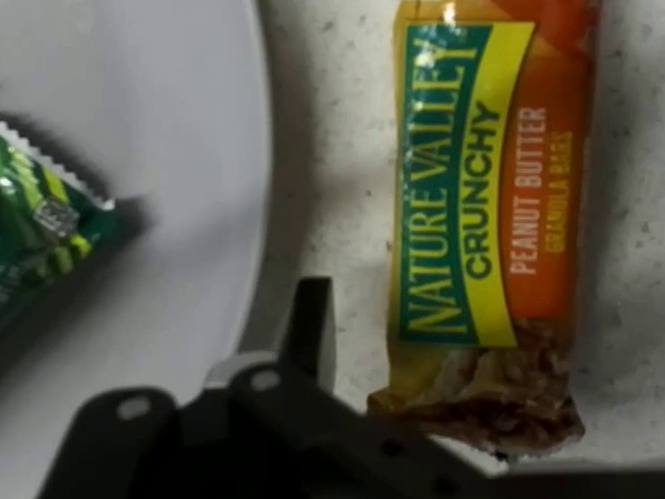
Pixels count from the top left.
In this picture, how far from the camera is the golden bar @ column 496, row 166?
14.6cm
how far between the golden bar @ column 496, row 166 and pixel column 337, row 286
5.4cm
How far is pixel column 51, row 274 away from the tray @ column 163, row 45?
5.5cm
